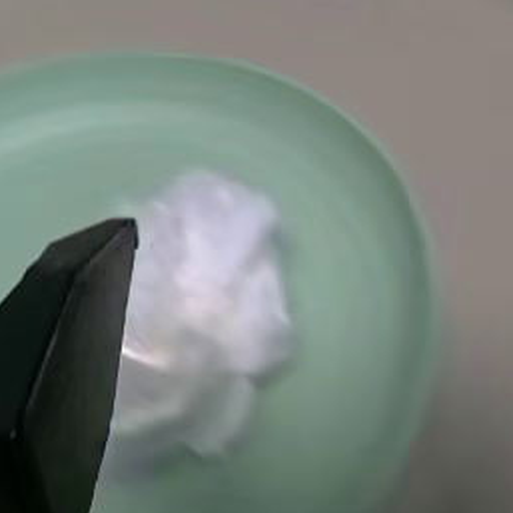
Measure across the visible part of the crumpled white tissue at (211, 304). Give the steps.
Actual size ≈ 6.6 cm
Edge pixels: (192, 452), (228, 178)
Size in the image = √((228 - 192)² + (452 - 178)²) = 276 px
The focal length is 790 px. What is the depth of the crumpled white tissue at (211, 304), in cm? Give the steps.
Distance from the camera = focal length × actual size / size in the image = 790 × 6.6 / 276 = 18.9 cm
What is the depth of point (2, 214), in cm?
24.3
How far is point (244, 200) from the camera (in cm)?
19.9
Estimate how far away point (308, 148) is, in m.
0.234
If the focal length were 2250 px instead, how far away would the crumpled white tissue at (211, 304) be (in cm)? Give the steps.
Distance from the camera = focal length × actual size / size in the image = 2250 × 6.6 / 276 = 53.8 cm
